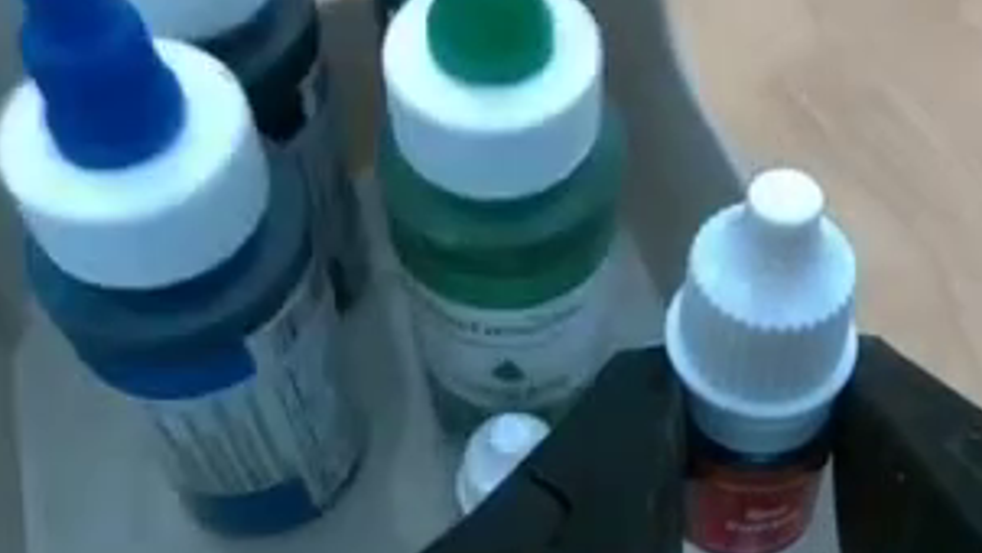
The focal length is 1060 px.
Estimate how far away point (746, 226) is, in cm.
8.7
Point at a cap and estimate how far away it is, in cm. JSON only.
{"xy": [759, 326], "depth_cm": 8.7}
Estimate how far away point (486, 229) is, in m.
0.140
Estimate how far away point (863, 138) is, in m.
0.258
